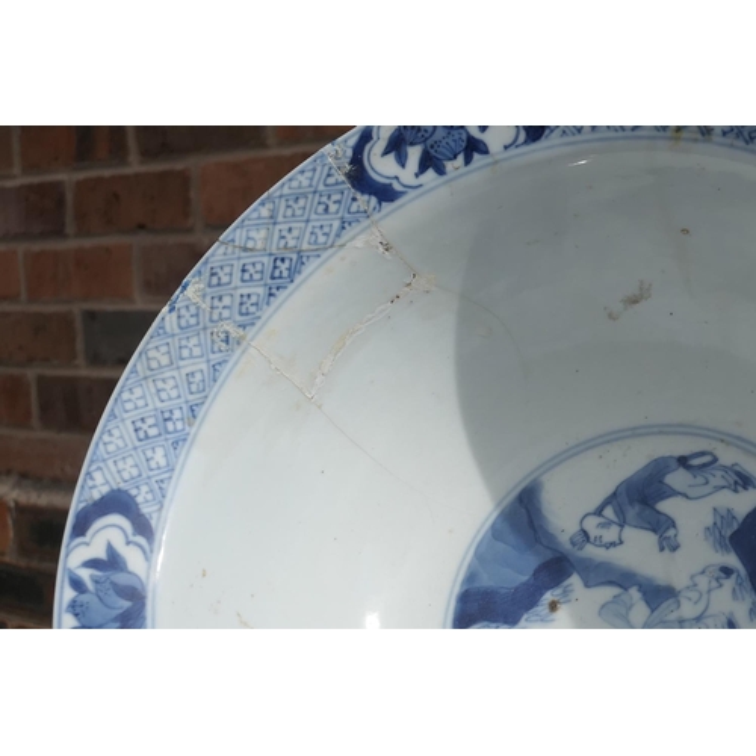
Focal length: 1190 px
(1) Please tell me the depth of the red brick seen at 197,139 as seen from the camera. Answer in m.
Solution: 1.49
